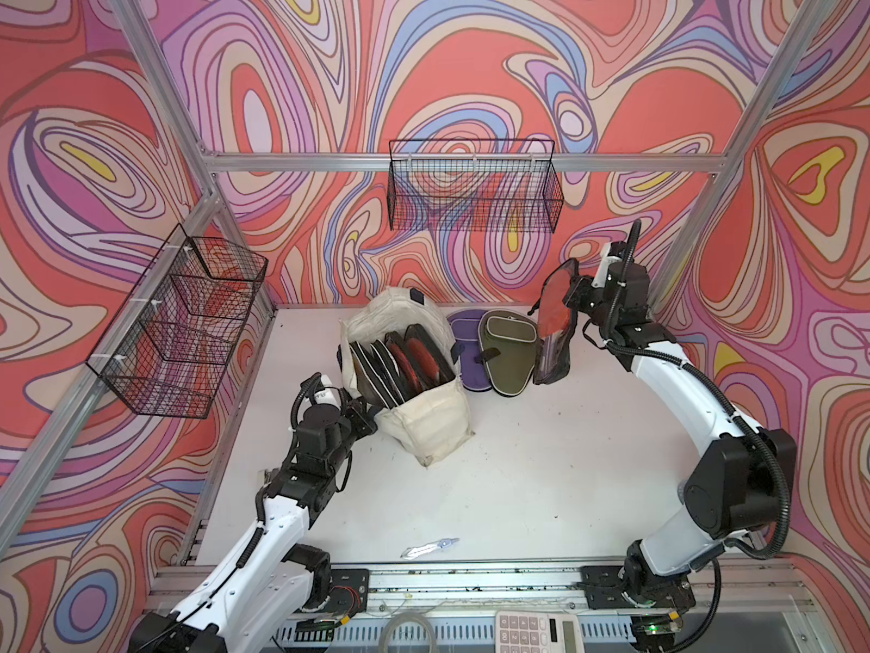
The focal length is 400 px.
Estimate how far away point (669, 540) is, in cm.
59.6
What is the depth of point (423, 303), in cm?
89.5
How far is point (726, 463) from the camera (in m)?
0.44
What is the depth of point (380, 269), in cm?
116.6
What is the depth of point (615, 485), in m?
0.92
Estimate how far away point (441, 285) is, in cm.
121.6
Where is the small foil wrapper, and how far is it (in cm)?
(414, 552), 79.3 cm
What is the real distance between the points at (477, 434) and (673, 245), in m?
0.76
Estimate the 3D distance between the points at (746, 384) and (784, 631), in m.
0.46
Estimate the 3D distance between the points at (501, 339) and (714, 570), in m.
0.65
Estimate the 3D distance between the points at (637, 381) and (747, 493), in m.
0.62
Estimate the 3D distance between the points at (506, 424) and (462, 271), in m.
0.47
